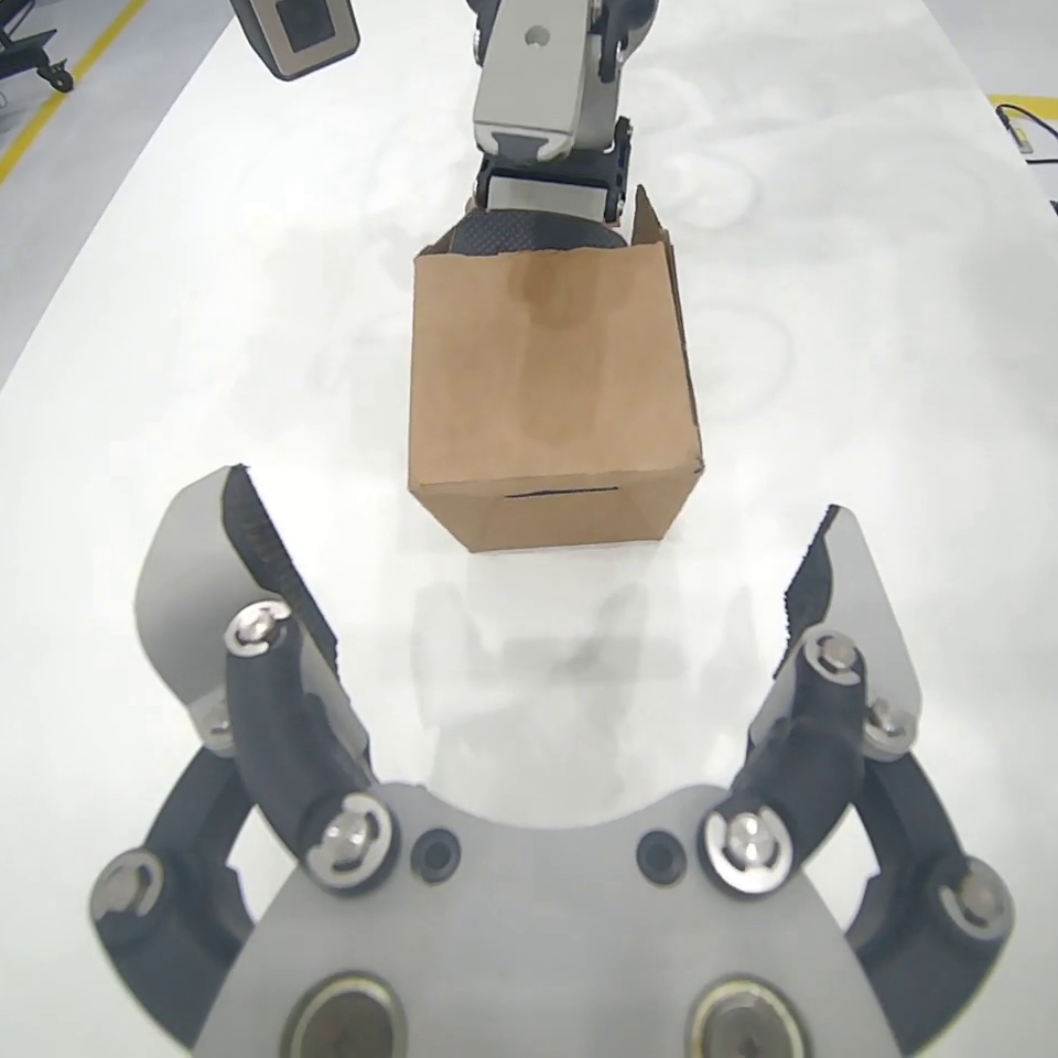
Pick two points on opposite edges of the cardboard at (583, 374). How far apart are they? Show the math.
True size ≈ 8.1 cm
Edge pixels: (409, 400), (686, 359)
Apparent size = √((686 − 409)² + (400 − 359)²) = 280 px
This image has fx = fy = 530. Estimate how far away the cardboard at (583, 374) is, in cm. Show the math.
Depth = focal length × true size ÷ apparent size = 530 × 8.1 ÷ 280 = 15.3 cm
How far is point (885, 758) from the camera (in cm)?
7.6
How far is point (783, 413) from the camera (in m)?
0.239
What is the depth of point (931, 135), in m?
0.327
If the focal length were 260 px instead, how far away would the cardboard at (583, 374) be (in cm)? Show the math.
Depth = focal length × true size ÷ apparent size = 260 × 8.1 ÷ 280 = 7.5 cm
